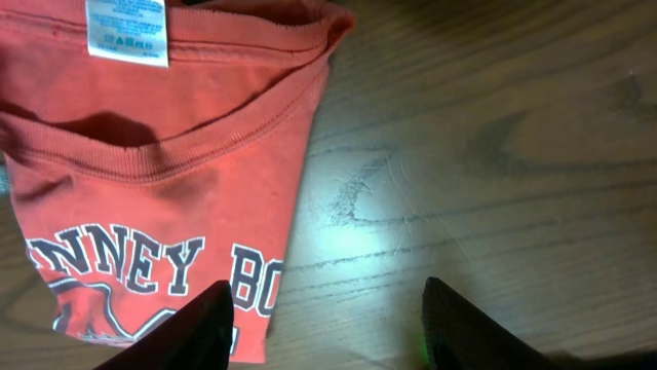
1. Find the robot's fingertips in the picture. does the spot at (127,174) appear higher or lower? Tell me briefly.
The spot at (127,174) is higher in the picture.
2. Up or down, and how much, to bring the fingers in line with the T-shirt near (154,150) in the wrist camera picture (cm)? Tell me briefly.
1.5 cm up.
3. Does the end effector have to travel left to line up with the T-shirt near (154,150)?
Yes.
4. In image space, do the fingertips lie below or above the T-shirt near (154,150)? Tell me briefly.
In the image, the fingertips are below the T-shirt near (154,150).
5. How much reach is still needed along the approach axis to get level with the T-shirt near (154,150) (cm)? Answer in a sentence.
I'd say 9.2 cm.
